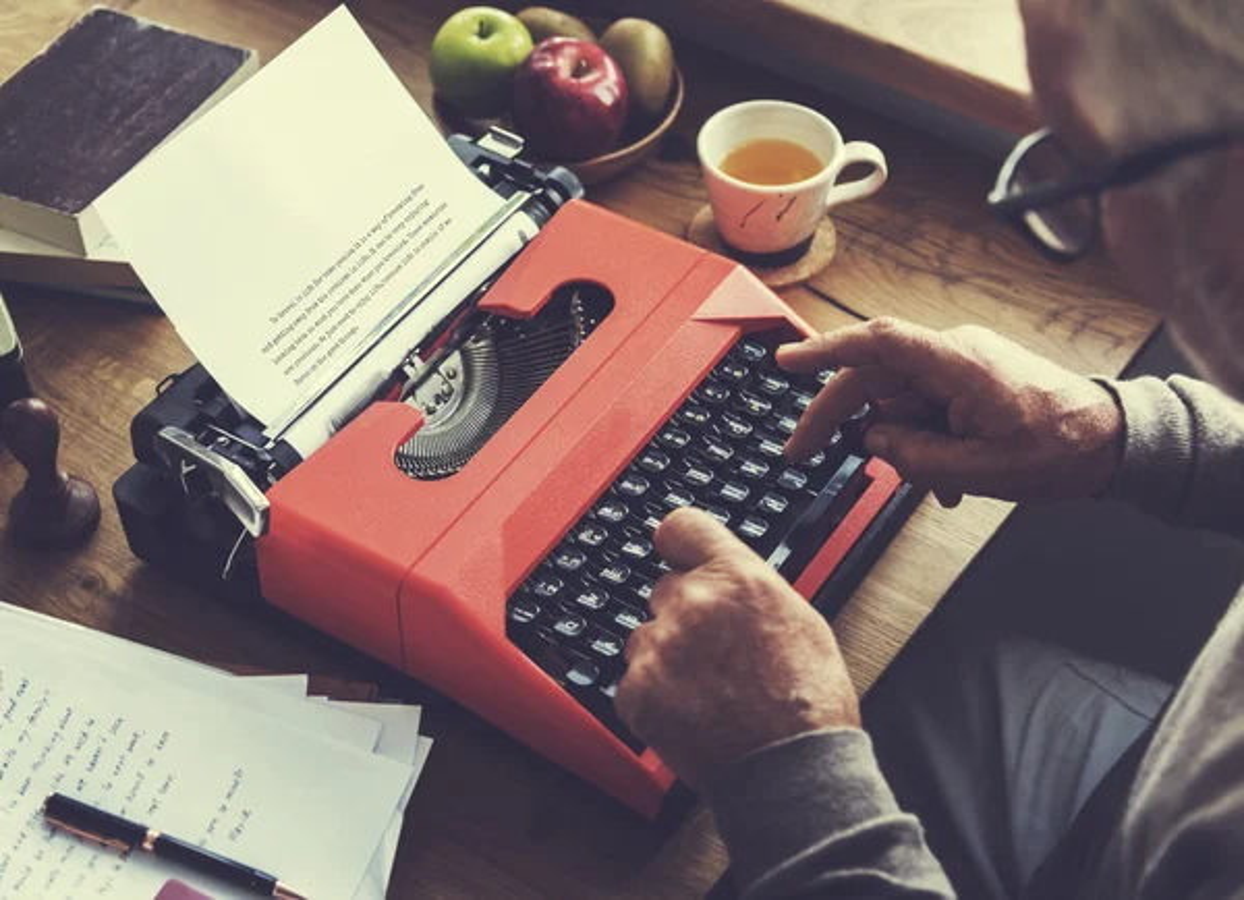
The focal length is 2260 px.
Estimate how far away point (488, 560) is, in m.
1.083
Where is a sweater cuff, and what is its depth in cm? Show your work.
Location: (797, 797)
Opposite edges: (722, 834), (875, 760)
Span in the image = sqrt((875 - 722)**2 + (834 - 760)**2) = 170 px
Physical span ~ 7.5 cm
Depth = focal length * physical span / span in the image = 2260 * 7.5 / 170 = 99.7 cm
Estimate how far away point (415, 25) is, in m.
1.461
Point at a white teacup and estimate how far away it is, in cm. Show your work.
Location: (780, 202)
Opposite edges: (705, 183), (884, 164)
Span in the image = sqrt((884 - 705)**2 + (183 - 164)**2) = 180 px
Physical span ~ 10.2 cm
Depth = focal length * physical span / span in the image = 2260 * 10.2 / 180 = 128.1 cm
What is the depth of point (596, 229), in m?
1.217
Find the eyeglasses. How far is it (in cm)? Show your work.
Location: (1077, 187)
Opposite edges: (996, 212), (1242, 133)
Span in the image = sqrt((1242 - 996)**2 + (212 - 133)**2) = 258 px
Physical span ~ 10.6 cm
Depth = focal length * physical span / span in the image = 2260 * 10.6 / 258 = 92.9 cm
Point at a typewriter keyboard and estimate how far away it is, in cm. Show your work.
Location: (664, 482)
Opposite edges: (535, 660), (830, 374)
Span in the image = sqrt((830 - 535)**2 + (660 - 374)**2) = 411 px
Physical span ~ 20.6 cm
Depth = focal length * physical span / span in the image = 2260 * 20.6 / 411 = 113.3 cm
